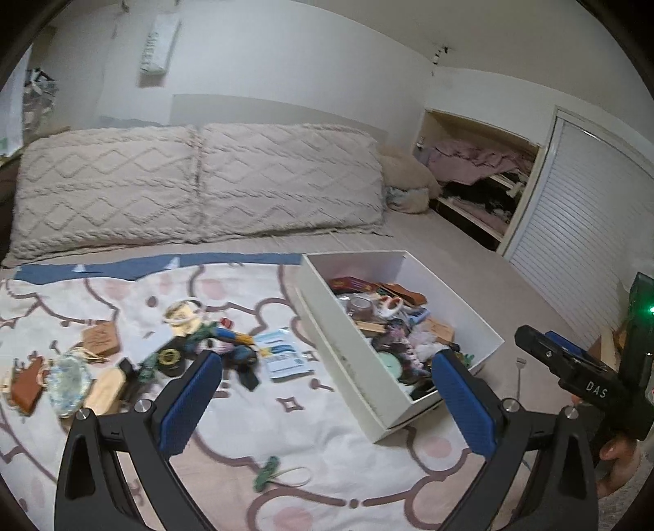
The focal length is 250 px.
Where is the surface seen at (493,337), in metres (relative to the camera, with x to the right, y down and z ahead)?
(0.303, 0.102, 0.369)

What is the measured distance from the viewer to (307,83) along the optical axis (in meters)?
0.927

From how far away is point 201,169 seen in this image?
2.104 feet

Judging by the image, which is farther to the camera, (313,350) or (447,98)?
(447,98)

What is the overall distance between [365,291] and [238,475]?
38.0cm

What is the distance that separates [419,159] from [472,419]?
1.617 m

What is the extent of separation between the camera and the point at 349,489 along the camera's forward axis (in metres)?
0.222

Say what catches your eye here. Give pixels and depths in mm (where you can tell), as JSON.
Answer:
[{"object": "blue-and-white packet", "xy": [284, 353], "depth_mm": 374}, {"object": "patterned blanket", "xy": [319, 441], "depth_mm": 278}, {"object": "green tassel", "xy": [267, 474], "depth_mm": 224}, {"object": "black round badge", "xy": [167, 360], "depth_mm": 293}, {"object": "wooden tag", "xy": [101, 337]}]

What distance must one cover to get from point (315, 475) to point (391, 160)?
1.238 m

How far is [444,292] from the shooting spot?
46.9 cm

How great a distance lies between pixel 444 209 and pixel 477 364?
1.226 m

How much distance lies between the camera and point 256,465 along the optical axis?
23.0 cm

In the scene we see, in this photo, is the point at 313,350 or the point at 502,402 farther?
the point at 313,350

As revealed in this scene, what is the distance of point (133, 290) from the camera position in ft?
1.275

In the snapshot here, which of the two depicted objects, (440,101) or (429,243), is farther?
(440,101)

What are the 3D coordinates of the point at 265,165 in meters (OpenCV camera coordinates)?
(-0.179, -0.353, 0.697)

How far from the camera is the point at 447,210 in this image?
126.9cm

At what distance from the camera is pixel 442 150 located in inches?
47.19
